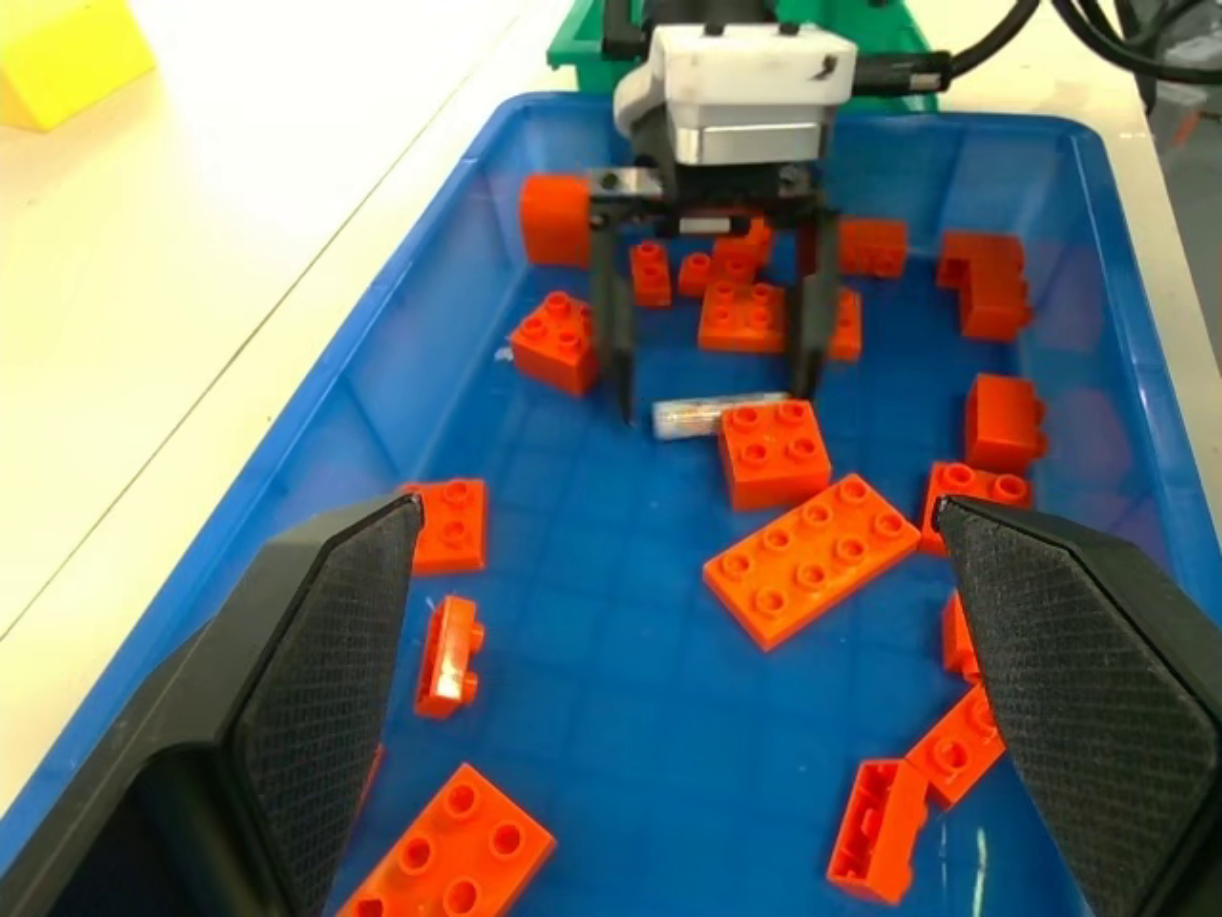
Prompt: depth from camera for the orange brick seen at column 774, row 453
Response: 23.6 centimetres

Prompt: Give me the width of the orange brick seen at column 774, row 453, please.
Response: 3.2 centimetres

